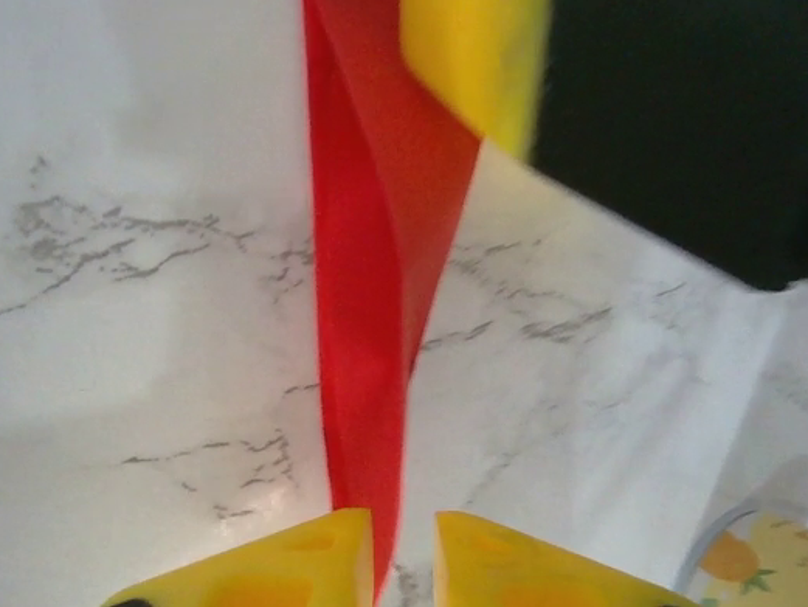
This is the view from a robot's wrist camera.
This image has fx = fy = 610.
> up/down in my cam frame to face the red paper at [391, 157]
Up.
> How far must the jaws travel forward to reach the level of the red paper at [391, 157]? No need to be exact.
4 cm.
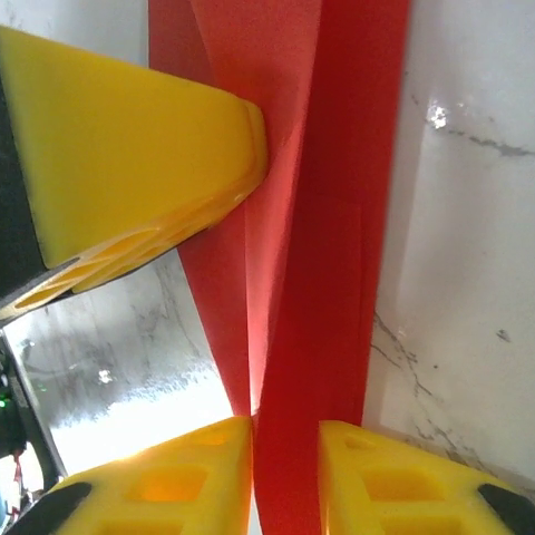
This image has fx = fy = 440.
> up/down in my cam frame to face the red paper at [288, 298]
Up.
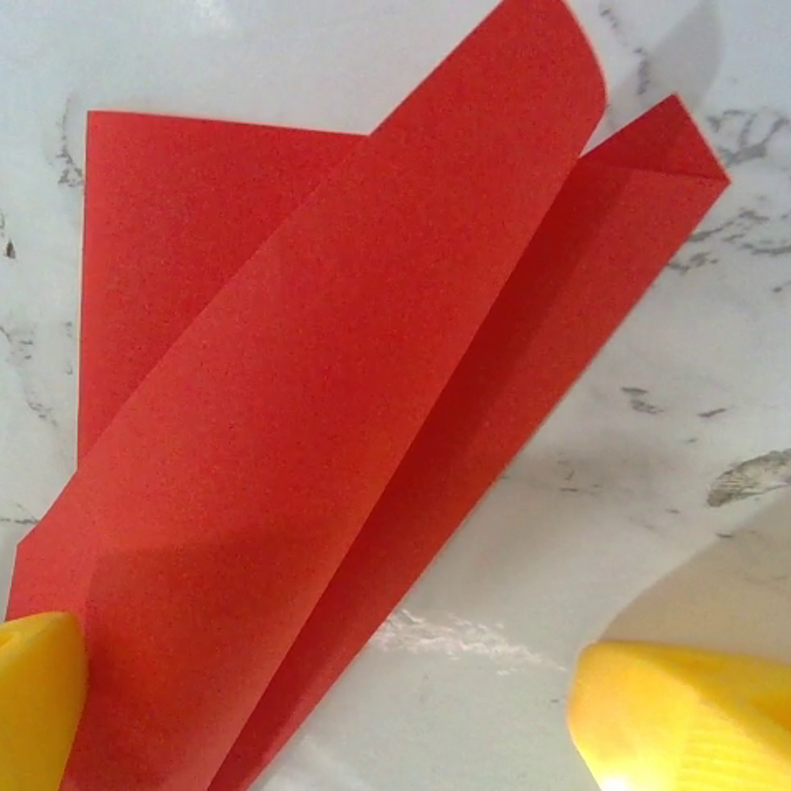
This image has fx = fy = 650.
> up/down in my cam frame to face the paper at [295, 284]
Up.
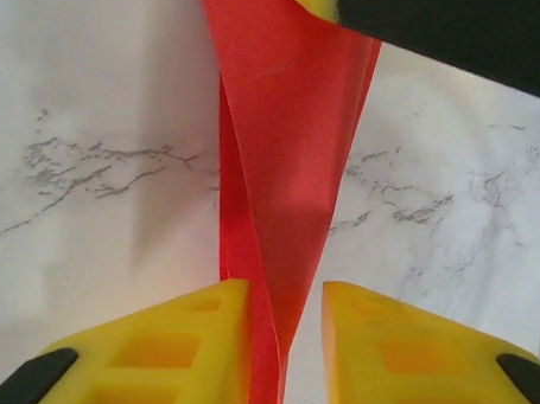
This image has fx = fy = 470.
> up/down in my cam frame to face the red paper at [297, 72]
Up.
